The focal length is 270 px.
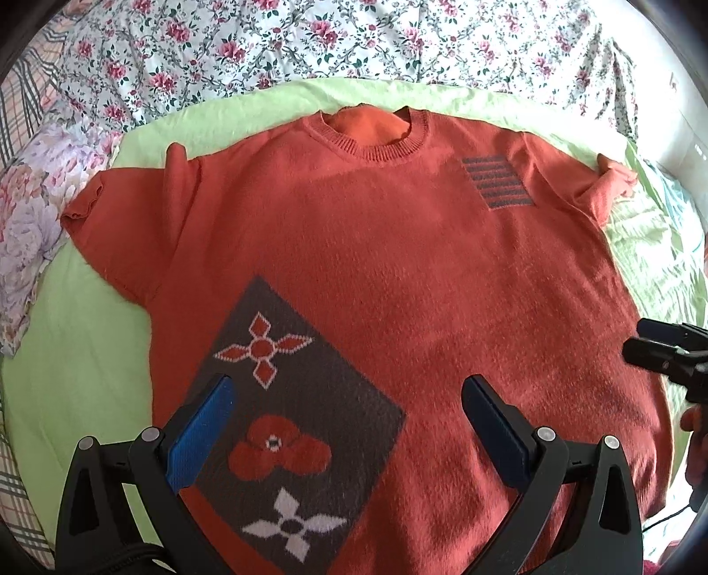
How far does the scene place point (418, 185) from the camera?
0.280m

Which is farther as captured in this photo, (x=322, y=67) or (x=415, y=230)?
(x=322, y=67)

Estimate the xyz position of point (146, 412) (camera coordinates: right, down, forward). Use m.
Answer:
(-0.169, 0.097, 0.167)

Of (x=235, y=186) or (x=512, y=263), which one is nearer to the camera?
(x=512, y=263)

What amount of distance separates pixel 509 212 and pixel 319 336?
247mm

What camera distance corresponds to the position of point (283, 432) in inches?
6.42

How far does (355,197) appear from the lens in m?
0.267

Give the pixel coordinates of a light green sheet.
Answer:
(75, 345)

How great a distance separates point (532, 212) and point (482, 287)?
14.1 centimetres

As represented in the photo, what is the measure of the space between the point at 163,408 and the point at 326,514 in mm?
144

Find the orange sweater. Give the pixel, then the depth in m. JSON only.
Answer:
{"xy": [390, 274], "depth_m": 0.224}

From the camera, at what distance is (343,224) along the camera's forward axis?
0.249 meters

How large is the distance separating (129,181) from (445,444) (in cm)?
49.2

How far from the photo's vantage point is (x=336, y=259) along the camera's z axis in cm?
23.1

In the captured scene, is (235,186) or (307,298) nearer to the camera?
(307,298)

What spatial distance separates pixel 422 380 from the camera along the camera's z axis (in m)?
0.182

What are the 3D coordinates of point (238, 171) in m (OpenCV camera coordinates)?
(-0.128, -0.146, 0.277)

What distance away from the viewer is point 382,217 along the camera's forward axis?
0.836 ft

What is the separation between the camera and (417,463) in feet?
0.498
